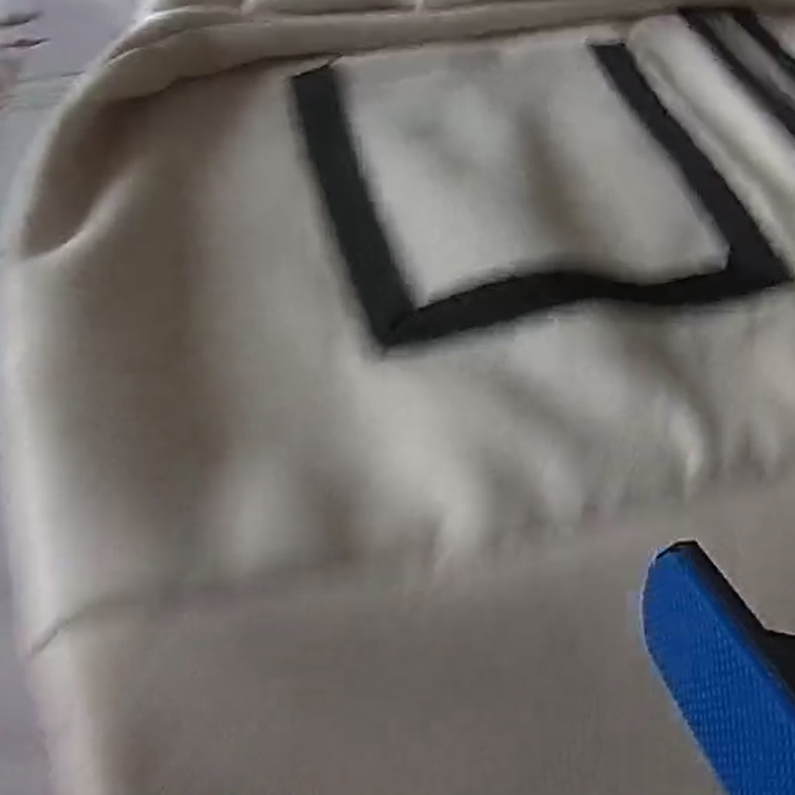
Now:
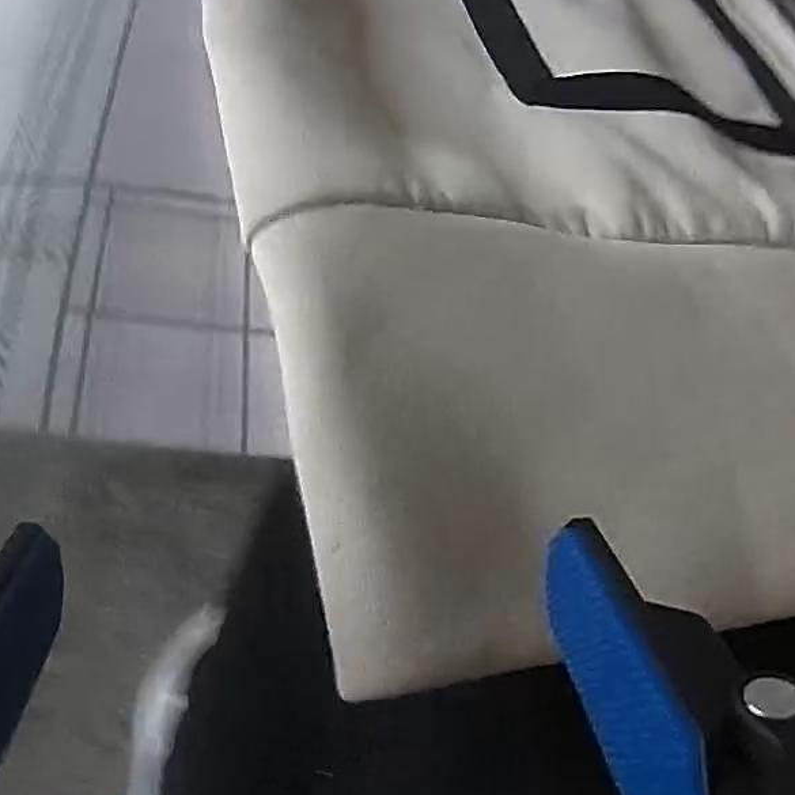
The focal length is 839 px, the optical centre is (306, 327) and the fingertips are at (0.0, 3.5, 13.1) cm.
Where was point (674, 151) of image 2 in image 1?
[569, 379]
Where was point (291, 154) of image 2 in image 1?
[65, 551]
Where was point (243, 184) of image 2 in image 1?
[25, 589]
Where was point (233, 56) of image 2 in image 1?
[16, 412]
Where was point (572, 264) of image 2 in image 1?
[403, 627]
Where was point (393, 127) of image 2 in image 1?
[204, 454]
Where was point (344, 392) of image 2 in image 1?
out of view
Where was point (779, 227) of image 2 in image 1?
[703, 462]
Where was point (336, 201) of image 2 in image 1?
[107, 610]
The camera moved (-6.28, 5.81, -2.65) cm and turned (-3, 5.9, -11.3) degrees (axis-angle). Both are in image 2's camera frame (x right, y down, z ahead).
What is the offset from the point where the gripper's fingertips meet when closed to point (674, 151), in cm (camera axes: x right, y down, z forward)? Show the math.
Same point in image 1: (569, 379)
Lens distortion: too large to triangulate
Depth ≈ 20.4 cm
Right of the camera ≈ 9.8 cm
Down from the camera ≈ -4.7 cm
From the fingertips = (right, down, depth) − fingertips = (9.8, -4.7, 20.4) − (0.0, 3.5, 13.1) = (9.8, -8.2, 7.3) cm
Between the fingers? no
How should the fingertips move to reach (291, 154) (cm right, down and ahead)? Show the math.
Same point in image 1: (65, 551)
Lens distortion: large, but it has little effect on this depth
With the camera's turn undone = (65, 551) rotated by (3, -5.9, 11.3) degrees = (-65, 451)
Disparity in x = -65 − 291 = -356 px
Pixels from centre = -65 − 306 = -371 px
Depth = (focal length × move right − pixels from centre × move ahead) ÷ disparity = (839 × (-6.28) − (-371) × (-2.65)) ÷ (-356) = (-5268.92 − 983.15) ÷ (-356) = -6252.07 ÷ (-356) = 17.6 cm
Right of the camera = (x − centre x) × depth ÷ focal length = (291 − 306) × 17.6 ÷ 839 = -0.3 cm
Down from the camera = (y − centre y) × depth ÷ focal length = (154 − 327) × 17.6 ÷ 839 = -3.6 cm
From the fingertips = (right, down, depth) − fingertips = (-0.3, -3.6, 17.6) − (0.0, 3.5, 13.1) = (-0.3, -7.1, 4.5) cm
Between the fingers? no
